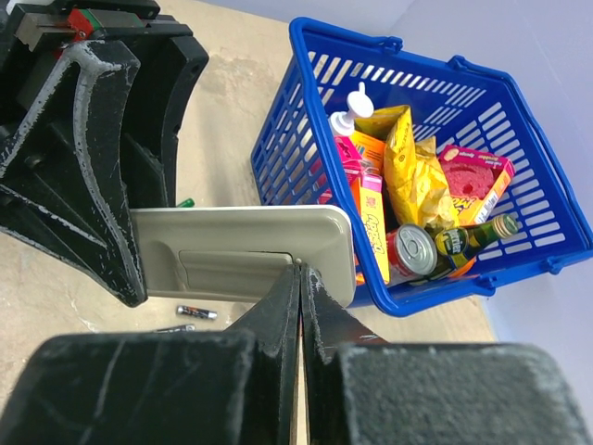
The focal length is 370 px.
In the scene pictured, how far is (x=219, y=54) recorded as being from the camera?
0.555 metres

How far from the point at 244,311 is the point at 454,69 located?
0.406m

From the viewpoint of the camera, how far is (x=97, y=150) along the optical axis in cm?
13.2

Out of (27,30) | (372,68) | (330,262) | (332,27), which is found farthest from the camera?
(372,68)

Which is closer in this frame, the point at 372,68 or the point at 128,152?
the point at 128,152

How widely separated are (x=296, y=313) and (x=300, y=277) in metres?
0.031

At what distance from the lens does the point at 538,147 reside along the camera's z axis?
50.7 cm

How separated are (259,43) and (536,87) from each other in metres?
0.452

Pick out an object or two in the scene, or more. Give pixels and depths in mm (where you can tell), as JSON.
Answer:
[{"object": "small cover", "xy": [227, 271], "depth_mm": 163}, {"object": "small green stick", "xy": [186, 203]}]

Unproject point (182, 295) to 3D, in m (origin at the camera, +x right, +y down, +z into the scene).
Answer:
(-0.060, 0.033, 0.179)

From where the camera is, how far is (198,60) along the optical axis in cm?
15.9

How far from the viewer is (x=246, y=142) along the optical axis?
20.42 inches

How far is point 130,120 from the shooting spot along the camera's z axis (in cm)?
17.0

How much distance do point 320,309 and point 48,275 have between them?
1.161 feet

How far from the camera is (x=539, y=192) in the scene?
1.675 ft

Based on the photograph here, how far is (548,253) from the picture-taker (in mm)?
487

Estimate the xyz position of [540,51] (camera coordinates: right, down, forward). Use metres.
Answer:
(0.368, -0.275, 0.560)

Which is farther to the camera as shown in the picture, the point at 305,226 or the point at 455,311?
the point at 455,311
